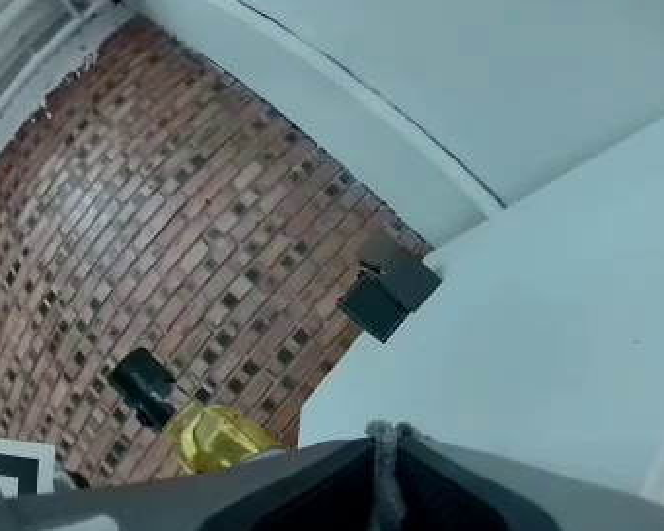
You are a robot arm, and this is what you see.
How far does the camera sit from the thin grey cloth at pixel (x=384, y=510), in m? 0.087 metres
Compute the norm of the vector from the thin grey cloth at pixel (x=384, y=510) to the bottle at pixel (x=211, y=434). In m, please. 0.110 metres
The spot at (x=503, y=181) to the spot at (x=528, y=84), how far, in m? 0.201 metres
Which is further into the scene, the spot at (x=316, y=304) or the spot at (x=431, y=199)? the spot at (x=316, y=304)
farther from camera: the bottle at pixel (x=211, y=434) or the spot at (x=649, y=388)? the bottle at pixel (x=211, y=434)
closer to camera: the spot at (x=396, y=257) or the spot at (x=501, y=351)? the spot at (x=501, y=351)
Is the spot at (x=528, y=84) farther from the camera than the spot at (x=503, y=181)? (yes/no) no
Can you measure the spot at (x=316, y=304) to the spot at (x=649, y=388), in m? 0.839 metres
